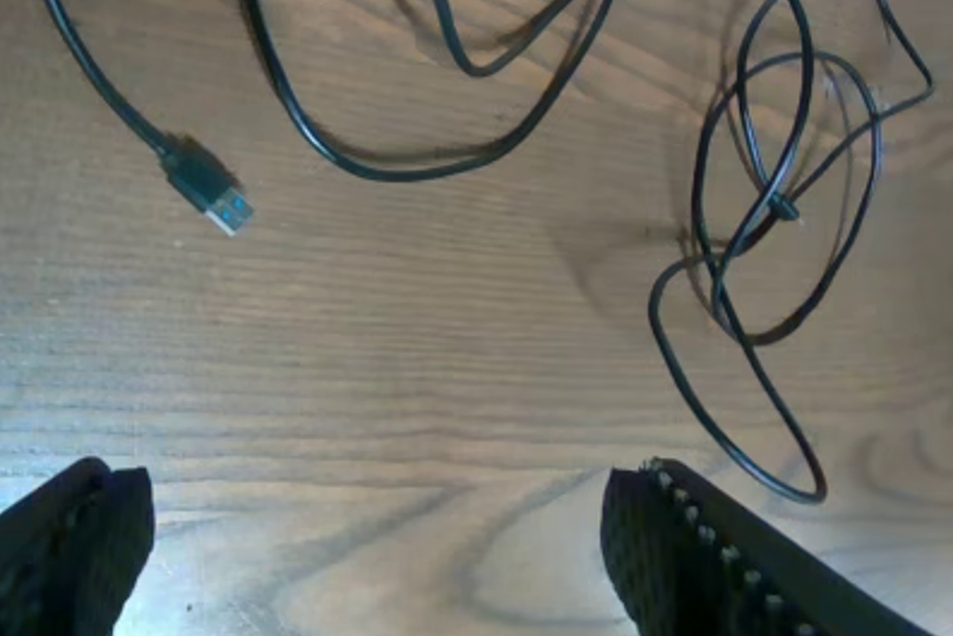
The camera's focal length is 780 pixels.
how much to nudge the hand left or right for the small plug at x=202, y=181
(in cm) Roughly is fine. Use signs: + is right. -6
How far ahead of your fingertips is the small plug at x=202, y=181, counting only the way the gripper faces in cm? Roughly is fine. 18
